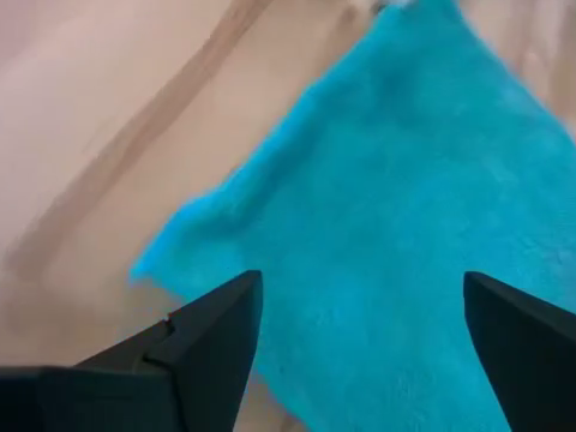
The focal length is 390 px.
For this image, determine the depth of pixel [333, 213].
~0.192 metres
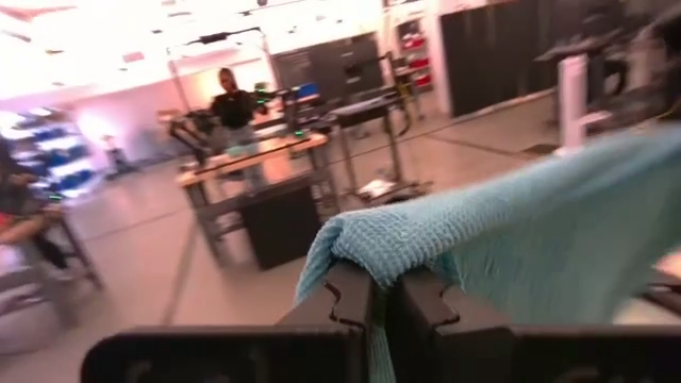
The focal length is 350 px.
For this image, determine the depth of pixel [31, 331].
~2.771 metres
